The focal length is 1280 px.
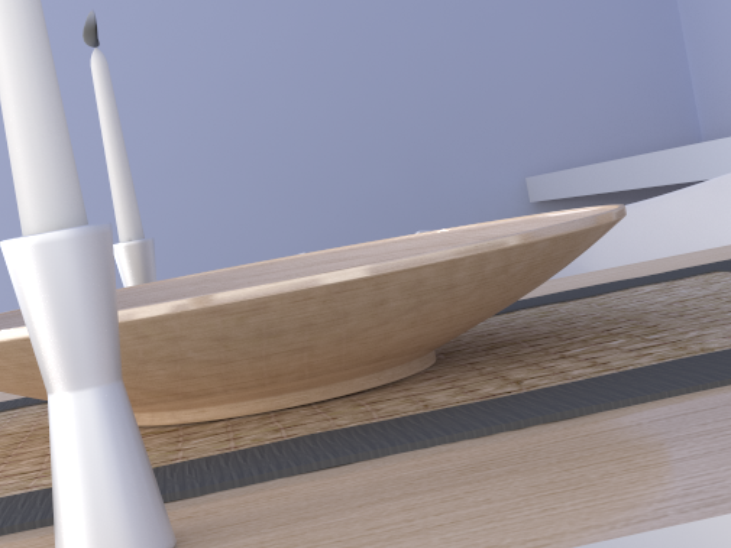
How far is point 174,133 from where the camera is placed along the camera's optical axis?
3.04 metres

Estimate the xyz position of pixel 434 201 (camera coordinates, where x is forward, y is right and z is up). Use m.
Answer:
(3.13, 0.17, 0.18)

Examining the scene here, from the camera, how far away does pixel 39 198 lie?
18.1 inches

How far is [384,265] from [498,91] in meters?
2.58

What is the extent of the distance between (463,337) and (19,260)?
56 cm

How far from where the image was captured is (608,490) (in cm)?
45

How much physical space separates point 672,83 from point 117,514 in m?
2.94

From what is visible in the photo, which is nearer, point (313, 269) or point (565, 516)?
point (565, 516)

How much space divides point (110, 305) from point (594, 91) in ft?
9.29

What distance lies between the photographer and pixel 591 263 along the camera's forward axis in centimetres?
171

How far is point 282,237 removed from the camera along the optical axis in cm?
308

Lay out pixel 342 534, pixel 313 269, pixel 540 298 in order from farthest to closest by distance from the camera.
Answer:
1. pixel 540 298
2. pixel 313 269
3. pixel 342 534

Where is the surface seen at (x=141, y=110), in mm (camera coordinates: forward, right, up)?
(3027, -534, 389)

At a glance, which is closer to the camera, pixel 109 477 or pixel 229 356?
pixel 109 477

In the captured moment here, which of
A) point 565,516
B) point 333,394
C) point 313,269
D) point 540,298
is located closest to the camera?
point 565,516

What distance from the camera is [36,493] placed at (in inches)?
24.5

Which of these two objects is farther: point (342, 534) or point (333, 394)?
point (333, 394)

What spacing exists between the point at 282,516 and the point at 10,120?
0.18 metres

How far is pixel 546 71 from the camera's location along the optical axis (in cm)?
317

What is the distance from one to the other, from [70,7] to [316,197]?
0.74 metres

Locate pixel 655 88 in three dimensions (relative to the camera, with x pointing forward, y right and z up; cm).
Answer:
(321, 72, 46)

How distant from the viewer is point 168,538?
0.47 metres

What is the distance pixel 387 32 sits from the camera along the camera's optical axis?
3.11m
